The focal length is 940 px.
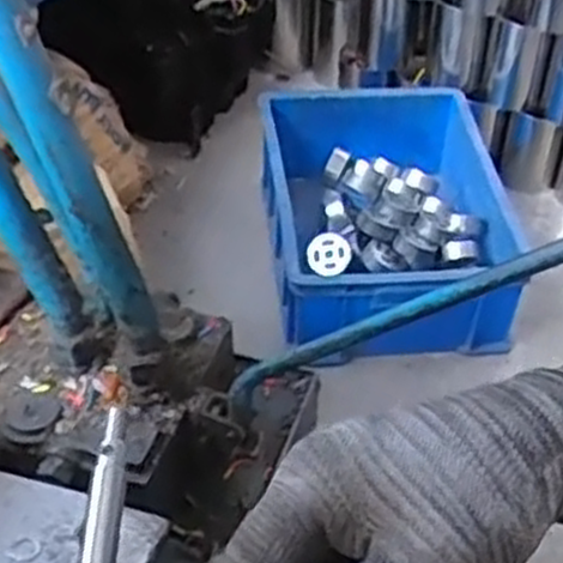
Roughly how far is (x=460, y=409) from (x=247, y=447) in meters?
0.36

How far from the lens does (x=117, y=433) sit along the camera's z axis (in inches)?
12.67

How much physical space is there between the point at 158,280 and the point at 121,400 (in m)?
0.62

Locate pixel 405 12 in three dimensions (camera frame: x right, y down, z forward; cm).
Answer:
(18.2, -38.6, 139.0)

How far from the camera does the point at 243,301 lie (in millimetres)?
1261

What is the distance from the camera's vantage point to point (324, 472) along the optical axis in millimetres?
316

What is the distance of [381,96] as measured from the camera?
134.8 cm

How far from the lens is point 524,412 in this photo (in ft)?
1.06

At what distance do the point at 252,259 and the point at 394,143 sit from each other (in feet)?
0.96

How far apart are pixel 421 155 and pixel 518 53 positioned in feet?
0.70

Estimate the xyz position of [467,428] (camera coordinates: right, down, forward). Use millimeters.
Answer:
(64, 51, 318)

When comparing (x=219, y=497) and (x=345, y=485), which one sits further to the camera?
(x=219, y=497)

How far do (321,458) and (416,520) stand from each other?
0.130 ft

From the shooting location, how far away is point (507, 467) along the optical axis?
30.9 cm

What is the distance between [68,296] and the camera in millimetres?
621

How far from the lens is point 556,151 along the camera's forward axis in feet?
4.48

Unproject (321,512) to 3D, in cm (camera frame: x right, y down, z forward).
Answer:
(1.4, 7.7, 31.0)

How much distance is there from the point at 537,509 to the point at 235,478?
43.0 cm

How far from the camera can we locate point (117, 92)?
1415 mm
